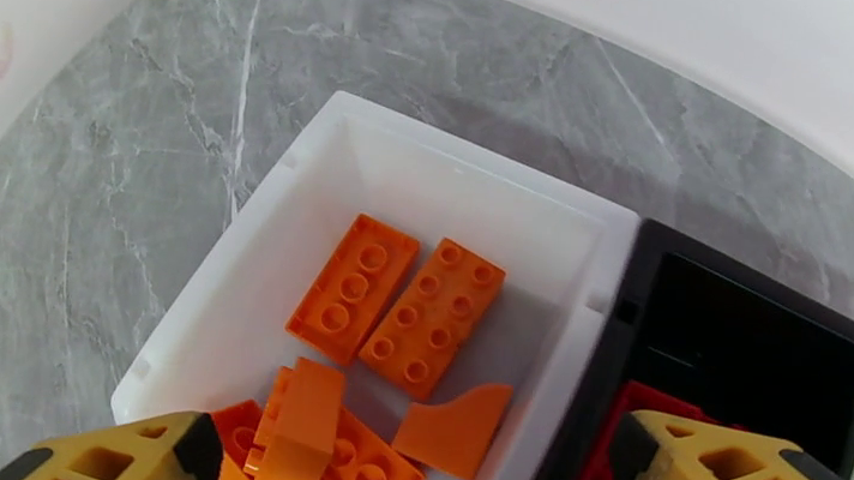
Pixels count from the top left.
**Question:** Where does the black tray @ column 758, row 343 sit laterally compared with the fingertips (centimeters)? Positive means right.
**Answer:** 13

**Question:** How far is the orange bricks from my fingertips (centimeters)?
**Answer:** 11

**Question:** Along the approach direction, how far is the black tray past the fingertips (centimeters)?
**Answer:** 5

